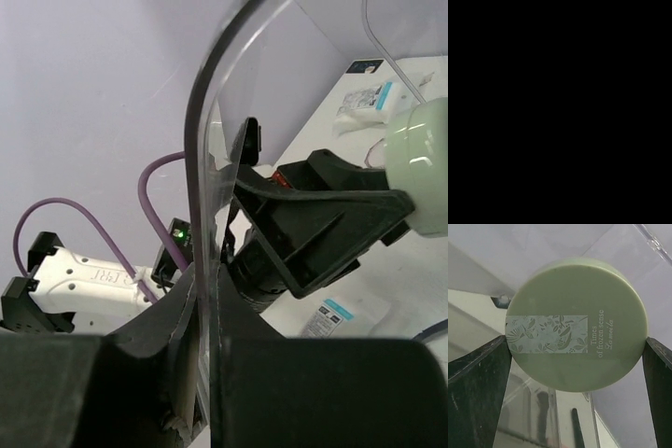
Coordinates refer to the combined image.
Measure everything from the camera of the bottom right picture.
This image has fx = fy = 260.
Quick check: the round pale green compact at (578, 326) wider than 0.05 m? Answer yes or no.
Yes.
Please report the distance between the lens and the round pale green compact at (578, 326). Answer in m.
~0.134 m.
